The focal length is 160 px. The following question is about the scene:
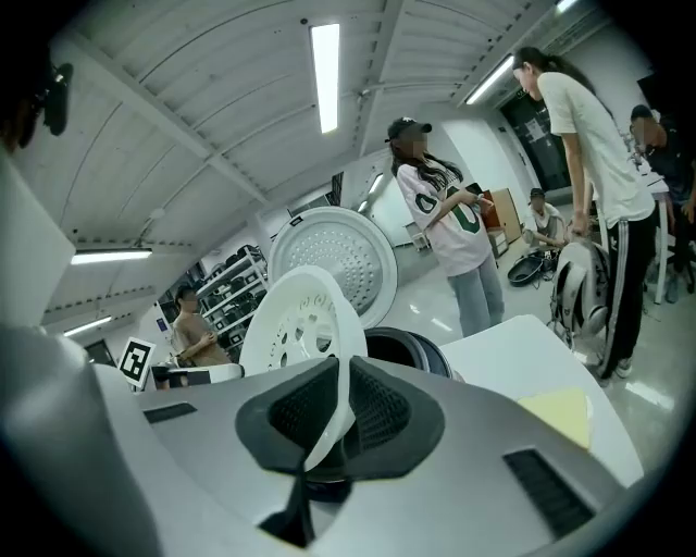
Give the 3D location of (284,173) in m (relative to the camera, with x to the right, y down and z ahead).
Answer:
(-1.076, -1.806, 2.550)

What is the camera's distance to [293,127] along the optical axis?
165.0 cm

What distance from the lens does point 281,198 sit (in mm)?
2841

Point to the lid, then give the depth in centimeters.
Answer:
[335,258], 32.0 centimeters

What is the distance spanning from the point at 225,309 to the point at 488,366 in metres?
3.663

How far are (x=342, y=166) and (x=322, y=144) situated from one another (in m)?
0.664

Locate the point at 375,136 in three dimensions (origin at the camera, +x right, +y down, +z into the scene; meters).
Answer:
(0.581, -2.633, 2.547)

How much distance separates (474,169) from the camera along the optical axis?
203.5 centimetres

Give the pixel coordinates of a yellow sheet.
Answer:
(562, 415)

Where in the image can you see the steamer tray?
(299, 319)

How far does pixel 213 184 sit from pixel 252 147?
777 millimetres

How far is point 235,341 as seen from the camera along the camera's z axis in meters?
2.696

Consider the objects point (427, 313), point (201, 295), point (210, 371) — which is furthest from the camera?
point (201, 295)

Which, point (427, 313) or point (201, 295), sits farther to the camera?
point (201, 295)

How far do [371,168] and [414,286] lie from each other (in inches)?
128.96

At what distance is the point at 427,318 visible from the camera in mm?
1817

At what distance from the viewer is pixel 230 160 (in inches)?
62.53

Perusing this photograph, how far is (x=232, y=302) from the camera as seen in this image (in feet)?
9.054

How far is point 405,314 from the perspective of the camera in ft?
7.125

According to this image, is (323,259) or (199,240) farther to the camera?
(199,240)
